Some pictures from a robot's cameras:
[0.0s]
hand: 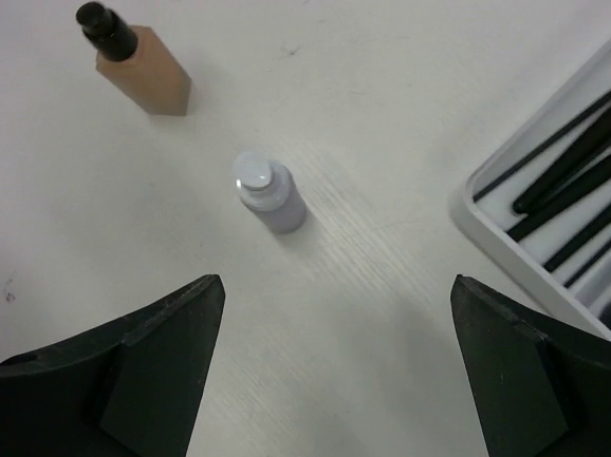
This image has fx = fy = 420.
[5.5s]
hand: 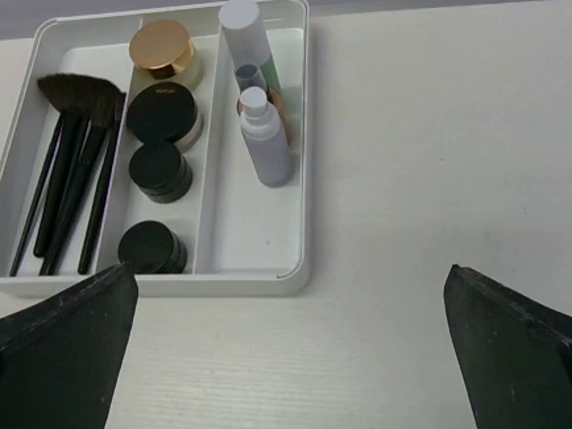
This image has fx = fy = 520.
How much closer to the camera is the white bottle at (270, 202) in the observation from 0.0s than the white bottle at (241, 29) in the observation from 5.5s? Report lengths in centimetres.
15.1 cm
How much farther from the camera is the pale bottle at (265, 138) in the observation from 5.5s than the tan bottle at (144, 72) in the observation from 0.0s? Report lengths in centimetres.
11.6 cm
